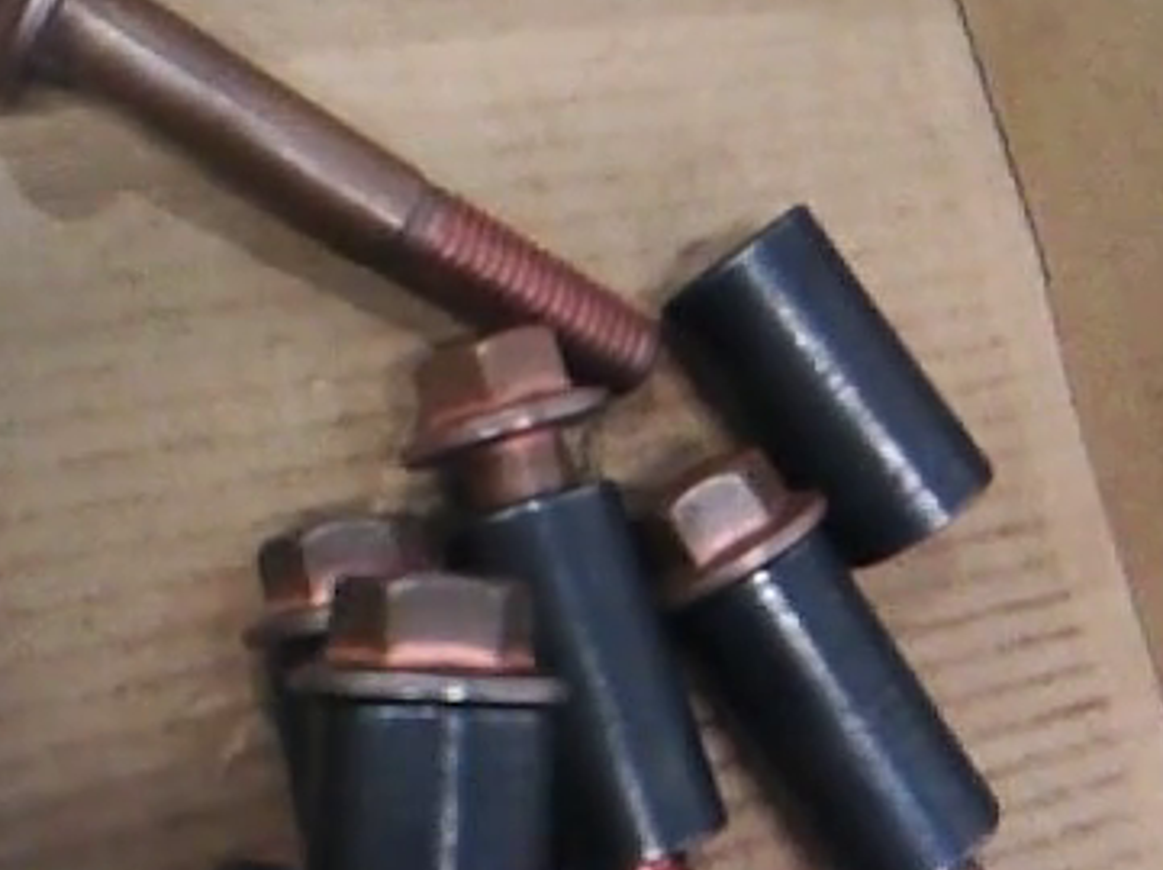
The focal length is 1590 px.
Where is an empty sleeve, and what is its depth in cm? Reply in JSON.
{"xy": [842, 375], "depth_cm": 14.6}
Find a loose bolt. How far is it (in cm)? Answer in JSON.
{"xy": [249, 117], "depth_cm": 13.7}
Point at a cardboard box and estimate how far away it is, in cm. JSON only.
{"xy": [1116, 178], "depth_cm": 16.6}
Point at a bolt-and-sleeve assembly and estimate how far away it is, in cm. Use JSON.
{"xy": [436, 826], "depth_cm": 10.7}
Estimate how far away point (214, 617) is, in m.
0.139
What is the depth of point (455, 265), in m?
0.143
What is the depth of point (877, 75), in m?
0.172
